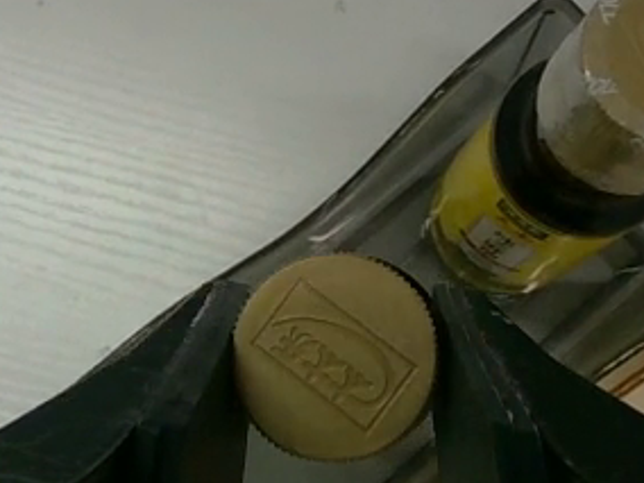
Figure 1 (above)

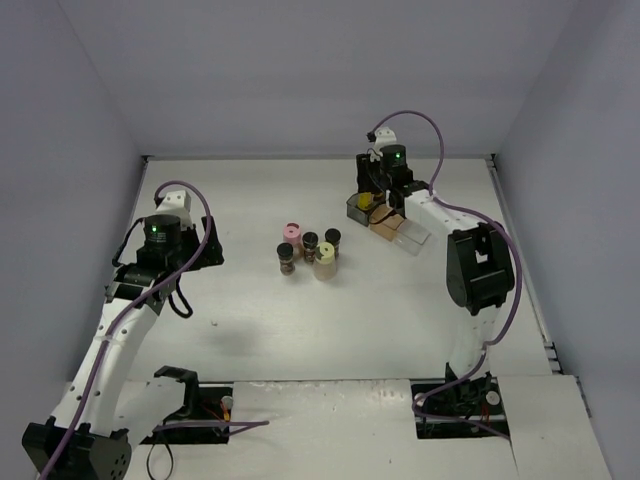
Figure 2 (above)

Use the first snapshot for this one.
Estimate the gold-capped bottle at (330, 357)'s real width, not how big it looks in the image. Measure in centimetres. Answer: 2.6
